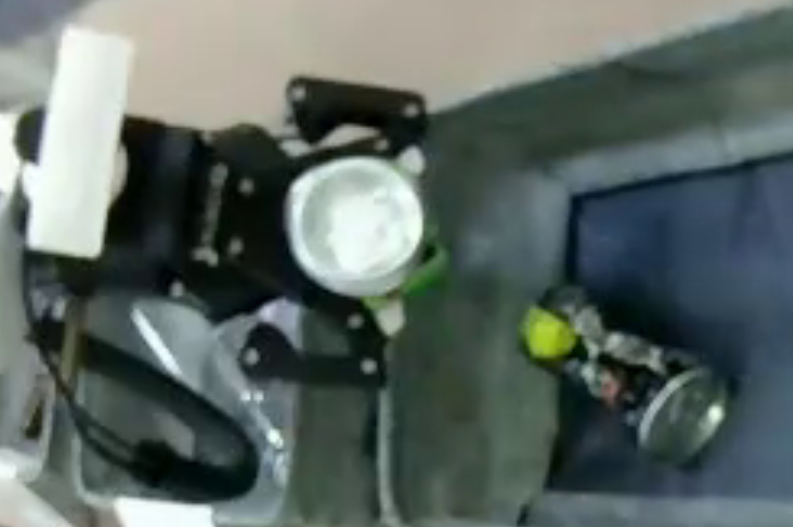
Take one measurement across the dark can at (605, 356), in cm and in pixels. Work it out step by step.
Physical span ~ 11.3 cm
Edges: (538, 305), (714, 438)
Span in pixels = sqrt((714 - 538)**2 + (438 - 305)**2) = 221 px
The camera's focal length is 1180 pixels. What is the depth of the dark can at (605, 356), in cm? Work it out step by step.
Depth = focal length * physical span / span in pixels = 1180 * 11.3 / 221 = 60.3 cm
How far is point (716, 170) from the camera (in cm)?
58.5
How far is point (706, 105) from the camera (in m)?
0.557
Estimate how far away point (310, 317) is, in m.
0.498
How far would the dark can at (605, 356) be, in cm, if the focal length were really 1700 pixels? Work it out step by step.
Depth = focal length * physical span / span in pixels = 1700 * 11.3 / 221 = 86.9 cm
